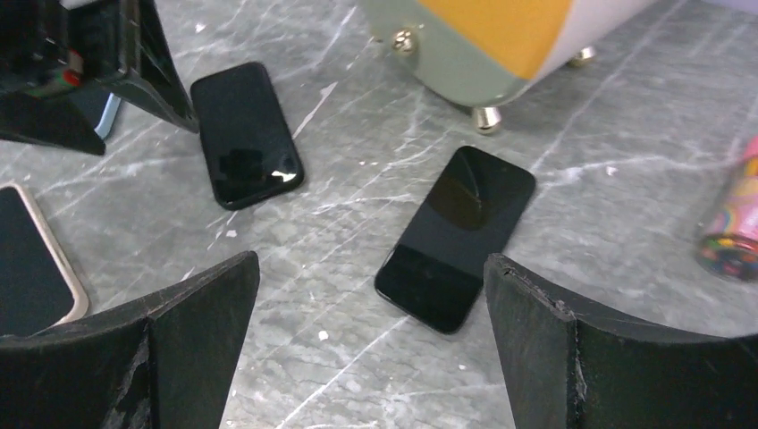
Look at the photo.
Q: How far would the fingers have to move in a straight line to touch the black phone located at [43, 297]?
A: 11.1 in
